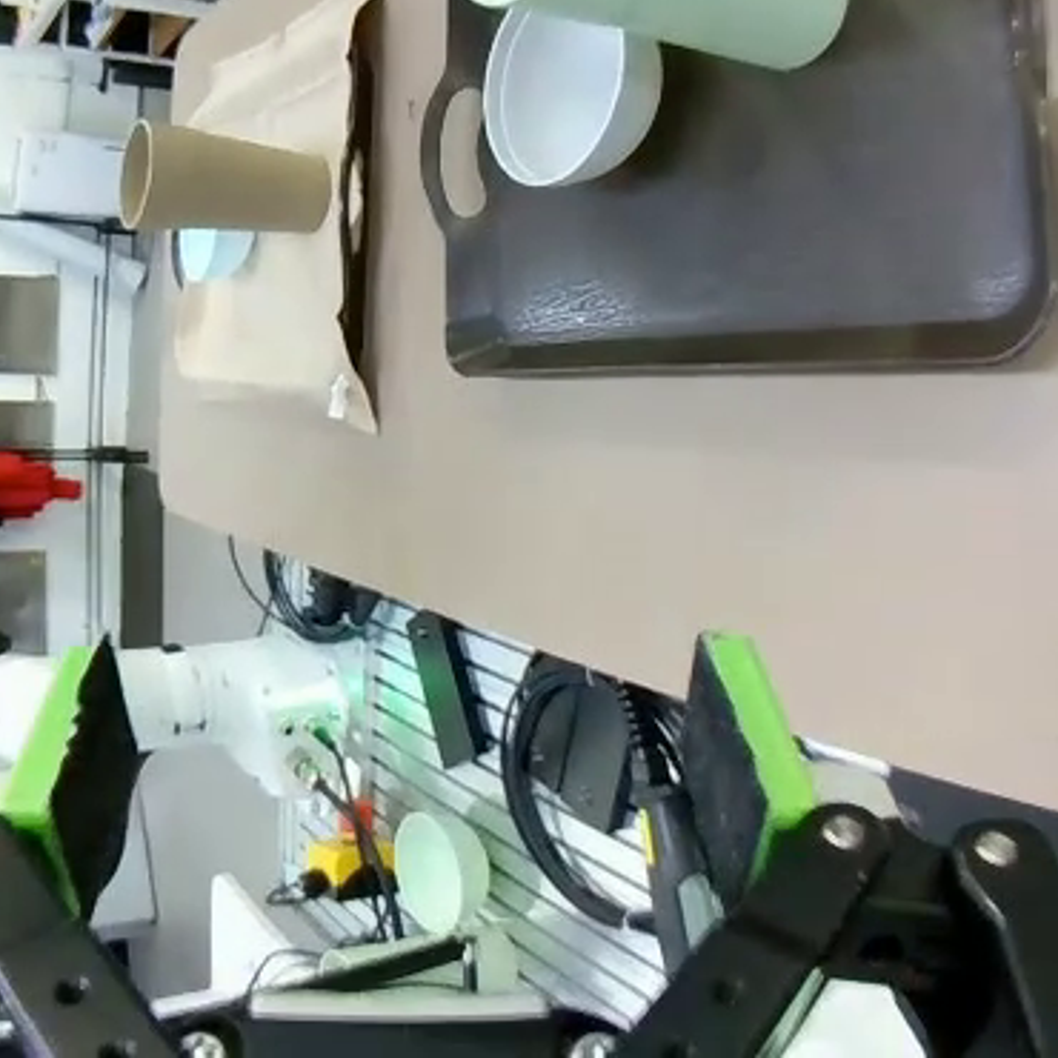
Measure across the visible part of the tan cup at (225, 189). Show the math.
Actual span ≈ 7.0 cm
Edges: (221, 227), (232, 139)
Span in pixels = sqrt((232 - 221)^2 + (227 - 139)^2) = 89 px
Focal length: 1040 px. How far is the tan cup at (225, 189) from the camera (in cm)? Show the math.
Distance from the camera = focal length * actual span / span in pixels = 1040 * 7.0 / 89 = 81.8 cm
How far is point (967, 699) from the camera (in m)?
0.351
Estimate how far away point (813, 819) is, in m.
0.095
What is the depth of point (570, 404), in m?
0.576
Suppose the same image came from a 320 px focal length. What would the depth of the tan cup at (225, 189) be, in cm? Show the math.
Distance from the camera = focal length * actual span / span in pixels = 320 * 7.0 / 89 = 25.2 cm
